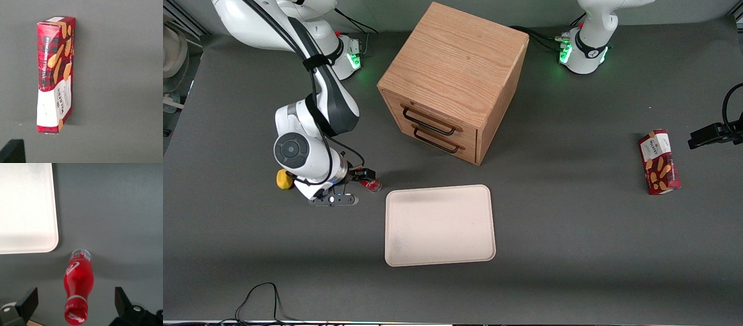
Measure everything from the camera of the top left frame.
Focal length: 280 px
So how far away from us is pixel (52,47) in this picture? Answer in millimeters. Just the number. 490
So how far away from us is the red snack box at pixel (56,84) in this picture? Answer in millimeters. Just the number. 529
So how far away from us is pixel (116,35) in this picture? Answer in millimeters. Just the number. 528
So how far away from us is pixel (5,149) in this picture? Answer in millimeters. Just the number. 136
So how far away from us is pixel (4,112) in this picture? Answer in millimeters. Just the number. 622
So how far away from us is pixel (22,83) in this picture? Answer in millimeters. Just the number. 590
